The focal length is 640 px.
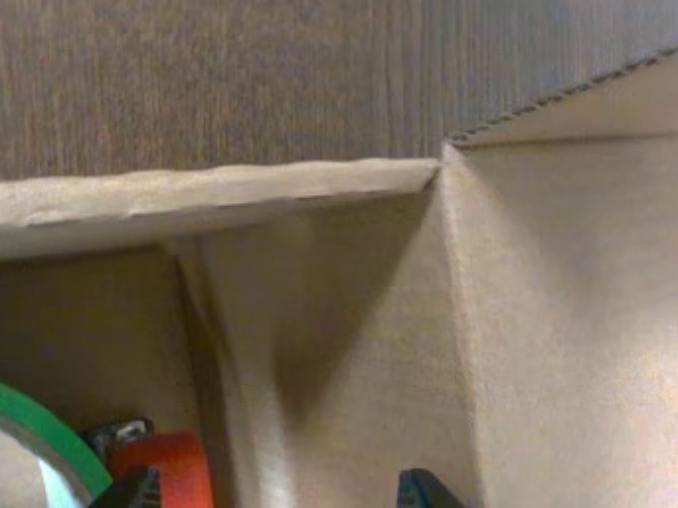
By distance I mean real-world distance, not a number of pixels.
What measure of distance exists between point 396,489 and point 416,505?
23 mm

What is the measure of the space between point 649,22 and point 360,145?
0.19m

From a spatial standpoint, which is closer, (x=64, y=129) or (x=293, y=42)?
(x=64, y=129)

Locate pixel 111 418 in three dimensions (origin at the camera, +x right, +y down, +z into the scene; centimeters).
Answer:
(-5.8, 4.2, 15.8)

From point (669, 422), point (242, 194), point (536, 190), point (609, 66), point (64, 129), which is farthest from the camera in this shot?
point (609, 66)

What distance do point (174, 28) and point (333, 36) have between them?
5.4cm

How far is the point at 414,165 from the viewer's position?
87mm

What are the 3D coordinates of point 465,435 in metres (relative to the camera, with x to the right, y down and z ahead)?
(0.018, 0.026, 0.093)

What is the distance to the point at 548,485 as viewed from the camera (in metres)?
0.10

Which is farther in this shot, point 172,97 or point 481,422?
point 172,97

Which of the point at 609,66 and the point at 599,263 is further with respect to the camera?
the point at 609,66

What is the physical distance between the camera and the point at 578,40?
27.9 cm

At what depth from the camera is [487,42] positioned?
0.809 feet

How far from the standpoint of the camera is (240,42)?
7.30 inches

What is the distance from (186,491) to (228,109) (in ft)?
0.35

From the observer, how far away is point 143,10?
6.63 inches

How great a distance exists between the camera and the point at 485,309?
9.3cm

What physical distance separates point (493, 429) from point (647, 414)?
4.0cm

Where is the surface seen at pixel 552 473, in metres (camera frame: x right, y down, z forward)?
(0.032, 0.034, 0.101)

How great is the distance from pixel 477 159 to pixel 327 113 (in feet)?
0.38

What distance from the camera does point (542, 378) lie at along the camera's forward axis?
0.10m

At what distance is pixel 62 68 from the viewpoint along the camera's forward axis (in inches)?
6.12

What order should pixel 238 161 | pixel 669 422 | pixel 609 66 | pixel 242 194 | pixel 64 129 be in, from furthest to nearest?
pixel 609 66
pixel 238 161
pixel 64 129
pixel 669 422
pixel 242 194
